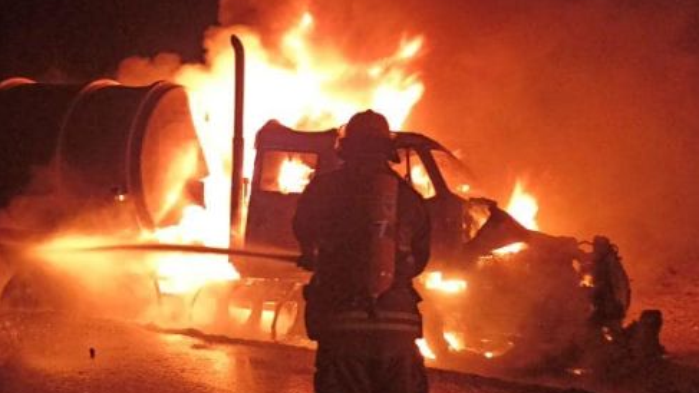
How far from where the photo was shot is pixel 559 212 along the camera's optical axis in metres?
17.2

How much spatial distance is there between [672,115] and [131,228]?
10.2 m

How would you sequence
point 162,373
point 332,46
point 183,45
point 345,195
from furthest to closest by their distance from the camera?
point 183,45, point 332,46, point 162,373, point 345,195

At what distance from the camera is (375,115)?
455cm

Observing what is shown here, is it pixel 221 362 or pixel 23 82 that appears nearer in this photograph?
pixel 221 362

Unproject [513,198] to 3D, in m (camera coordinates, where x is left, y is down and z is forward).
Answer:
(-1.92, 0.03, 11.41)

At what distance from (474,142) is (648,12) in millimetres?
3589

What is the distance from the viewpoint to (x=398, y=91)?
538 inches

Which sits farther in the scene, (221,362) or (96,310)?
(96,310)

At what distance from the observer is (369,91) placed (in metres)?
13.6

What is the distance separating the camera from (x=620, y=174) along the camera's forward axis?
16980 millimetres

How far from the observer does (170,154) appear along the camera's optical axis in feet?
34.5

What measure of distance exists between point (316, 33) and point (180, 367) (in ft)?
28.2

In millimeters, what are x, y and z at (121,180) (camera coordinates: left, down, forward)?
(2518, -184, 10032)

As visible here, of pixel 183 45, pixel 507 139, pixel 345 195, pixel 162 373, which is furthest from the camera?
pixel 183 45

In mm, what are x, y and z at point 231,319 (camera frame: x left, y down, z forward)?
(1348, 1405, 10529)

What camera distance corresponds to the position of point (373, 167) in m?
4.52

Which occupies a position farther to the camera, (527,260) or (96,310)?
(96,310)

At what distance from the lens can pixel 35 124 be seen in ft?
34.1

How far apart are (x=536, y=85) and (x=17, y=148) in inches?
395

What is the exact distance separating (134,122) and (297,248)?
239cm

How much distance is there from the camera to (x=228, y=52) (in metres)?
14.1

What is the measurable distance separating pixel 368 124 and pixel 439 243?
14.6 feet
